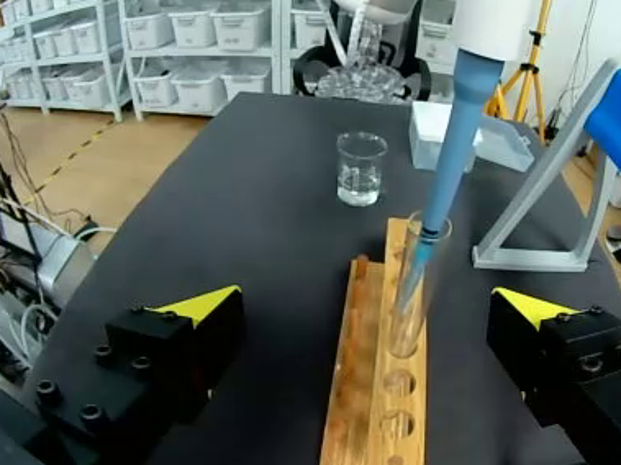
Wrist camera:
[INFO] range to the spot at pixel (282, 351): 32.4 cm.
[INFO] sensor-to-spot at pixel (261, 64) distance: 199.1 cm.
[INFO] range the spot at pixel (261, 64) to the spot at pixel (417, 115): 176.8 cm.
